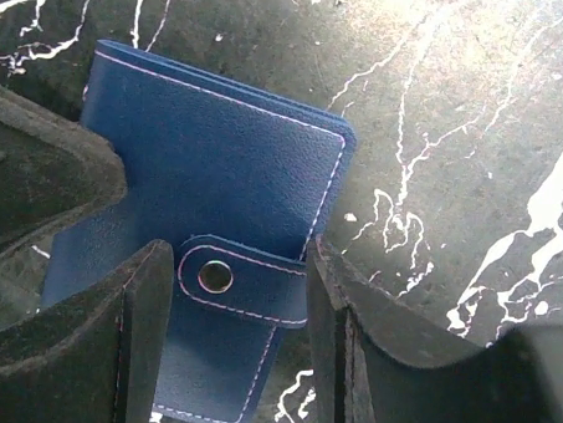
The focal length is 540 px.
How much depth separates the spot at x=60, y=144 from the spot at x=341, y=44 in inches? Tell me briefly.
Just about 1.2 inches.
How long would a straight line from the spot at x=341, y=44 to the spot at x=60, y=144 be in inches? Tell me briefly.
About 3.2 inches.
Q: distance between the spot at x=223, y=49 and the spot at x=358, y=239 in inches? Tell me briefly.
~2.9 inches
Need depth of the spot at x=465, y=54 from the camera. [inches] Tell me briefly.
Estimated at 6.1 inches.
